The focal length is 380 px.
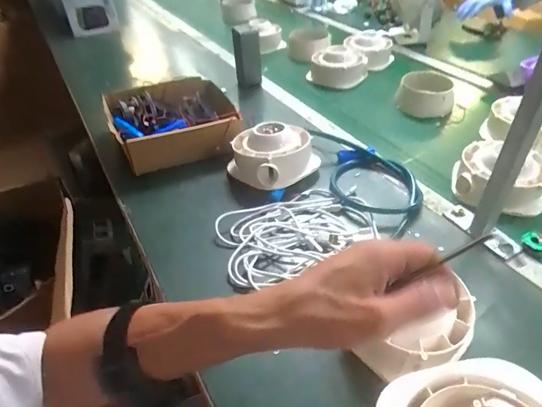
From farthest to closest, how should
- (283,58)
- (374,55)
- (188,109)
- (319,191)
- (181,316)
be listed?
(283,58) → (374,55) → (188,109) → (319,191) → (181,316)

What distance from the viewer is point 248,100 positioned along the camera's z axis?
969 mm

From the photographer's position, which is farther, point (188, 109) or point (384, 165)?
point (188, 109)

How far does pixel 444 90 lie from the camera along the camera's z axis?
2.546 feet

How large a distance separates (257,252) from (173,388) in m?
0.225

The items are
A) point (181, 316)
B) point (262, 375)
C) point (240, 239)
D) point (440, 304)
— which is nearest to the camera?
point (440, 304)

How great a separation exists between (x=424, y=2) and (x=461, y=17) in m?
0.143

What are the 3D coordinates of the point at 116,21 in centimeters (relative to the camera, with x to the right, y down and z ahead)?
(-61.8, -73.0, 156.3)

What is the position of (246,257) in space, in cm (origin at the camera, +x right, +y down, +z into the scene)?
(-3.2, 7.1, 50.5)

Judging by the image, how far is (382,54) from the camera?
3.333ft

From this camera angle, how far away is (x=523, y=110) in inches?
15.91

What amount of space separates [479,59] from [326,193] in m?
0.851

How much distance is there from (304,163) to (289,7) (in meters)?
1.165

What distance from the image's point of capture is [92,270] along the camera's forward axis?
86.7 centimetres

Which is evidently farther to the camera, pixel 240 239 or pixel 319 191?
pixel 319 191

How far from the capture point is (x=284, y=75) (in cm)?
120.7

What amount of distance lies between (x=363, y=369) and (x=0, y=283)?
1120 millimetres

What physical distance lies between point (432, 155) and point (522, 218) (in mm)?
247

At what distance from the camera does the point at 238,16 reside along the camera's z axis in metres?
1.494

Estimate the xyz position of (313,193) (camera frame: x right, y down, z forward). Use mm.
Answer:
(70, -17, 625)

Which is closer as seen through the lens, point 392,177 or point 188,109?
point 392,177

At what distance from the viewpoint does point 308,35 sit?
3.595ft

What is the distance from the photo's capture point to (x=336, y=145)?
0.691 metres
